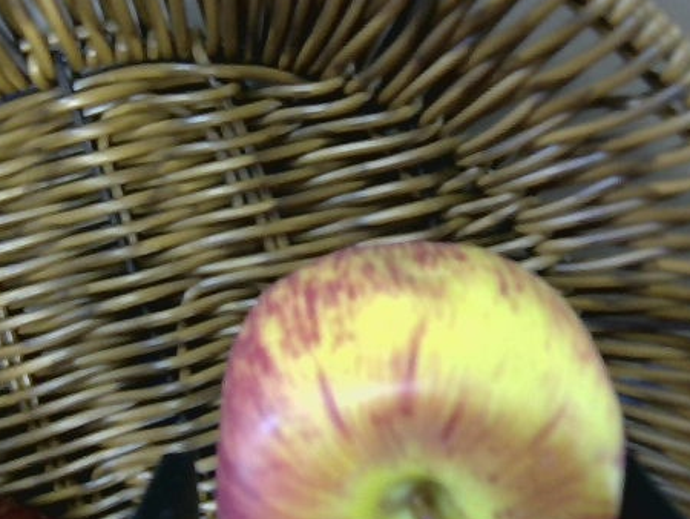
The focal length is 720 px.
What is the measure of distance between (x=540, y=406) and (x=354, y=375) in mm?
29

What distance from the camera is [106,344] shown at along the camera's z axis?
0.577ft

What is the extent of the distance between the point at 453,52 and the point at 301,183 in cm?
4.7

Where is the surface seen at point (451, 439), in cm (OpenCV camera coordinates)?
(1.6, 2.8, 11.1)

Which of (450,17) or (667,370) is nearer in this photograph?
(450,17)

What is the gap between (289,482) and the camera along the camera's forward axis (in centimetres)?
11.4

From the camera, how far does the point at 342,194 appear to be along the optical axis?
0.173m

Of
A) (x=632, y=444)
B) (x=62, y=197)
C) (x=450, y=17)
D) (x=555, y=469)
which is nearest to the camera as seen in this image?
(x=555, y=469)

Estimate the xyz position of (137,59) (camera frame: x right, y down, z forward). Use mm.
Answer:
(-47, -46, 161)

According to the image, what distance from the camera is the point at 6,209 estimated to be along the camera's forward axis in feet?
0.542

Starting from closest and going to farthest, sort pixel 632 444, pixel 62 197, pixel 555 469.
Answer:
pixel 555 469, pixel 62 197, pixel 632 444

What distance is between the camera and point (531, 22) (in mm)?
136

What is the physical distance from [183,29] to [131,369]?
0.082m

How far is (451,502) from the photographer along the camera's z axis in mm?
116

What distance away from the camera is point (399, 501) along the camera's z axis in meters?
0.117

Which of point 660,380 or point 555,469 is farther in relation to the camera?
point 660,380

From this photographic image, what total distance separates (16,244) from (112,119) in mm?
37

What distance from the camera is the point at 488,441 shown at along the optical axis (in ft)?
0.362

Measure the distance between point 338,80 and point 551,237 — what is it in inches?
2.48

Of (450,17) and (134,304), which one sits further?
(134,304)

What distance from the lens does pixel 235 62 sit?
16.3 cm

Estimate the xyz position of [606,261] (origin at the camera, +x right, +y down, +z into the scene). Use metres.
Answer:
(0.061, 0.001, 0.167)

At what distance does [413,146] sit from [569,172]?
36 millimetres
